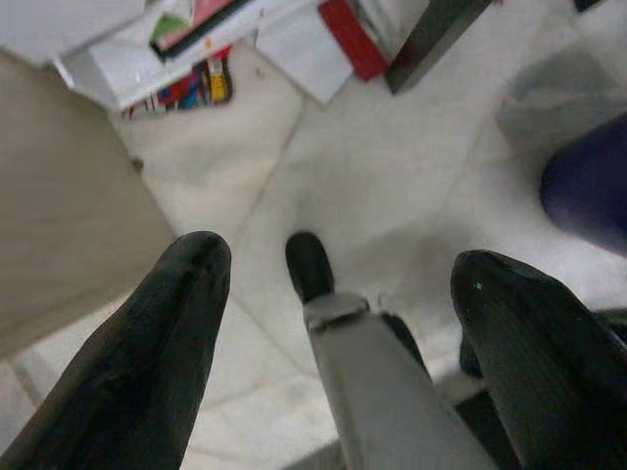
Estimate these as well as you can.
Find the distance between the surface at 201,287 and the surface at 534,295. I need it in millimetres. 63 millimetres
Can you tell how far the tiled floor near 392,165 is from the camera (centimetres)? 67.2 centimetres
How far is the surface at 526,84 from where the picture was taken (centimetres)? 66.4 centimetres
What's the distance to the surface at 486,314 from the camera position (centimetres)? 8.6 centimetres
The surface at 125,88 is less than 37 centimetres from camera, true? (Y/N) N
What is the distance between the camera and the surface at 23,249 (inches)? 12.6 inches
